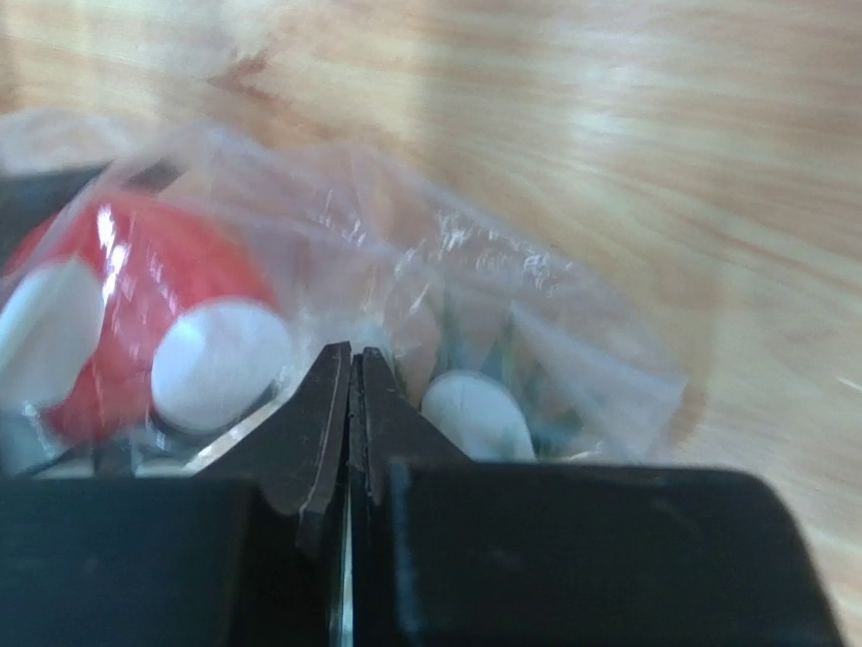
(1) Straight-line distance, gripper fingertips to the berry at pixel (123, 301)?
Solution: ~5.6 cm
